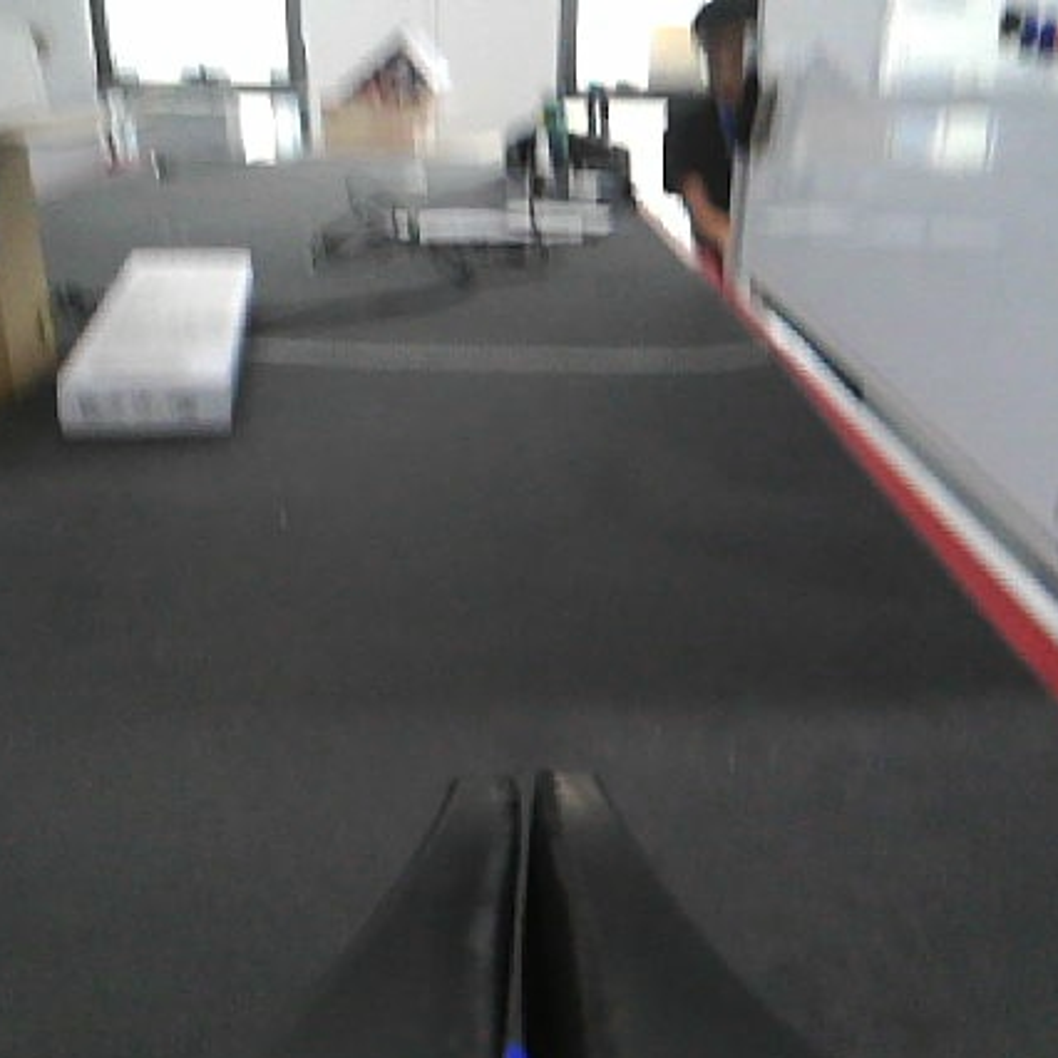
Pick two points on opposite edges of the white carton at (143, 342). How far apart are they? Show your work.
Physical size ≈ 14.7 cm
Edges: (78, 342), (239, 342)
Size in pixels = 239 − 78 = 161 px
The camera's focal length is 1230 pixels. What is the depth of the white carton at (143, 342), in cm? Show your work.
Depth = focal length × physical size ÷ size in pixels = 1230 × 14.7 ÷ 161 = 112.3 cm
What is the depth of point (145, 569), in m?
0.79
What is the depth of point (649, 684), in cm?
67.0
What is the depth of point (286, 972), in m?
0.47
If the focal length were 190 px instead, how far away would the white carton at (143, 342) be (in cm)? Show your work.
Depth = focal length × physical size ÷ size in pixels = 190 × 14.7 ÷ 161 = 17.3 cm
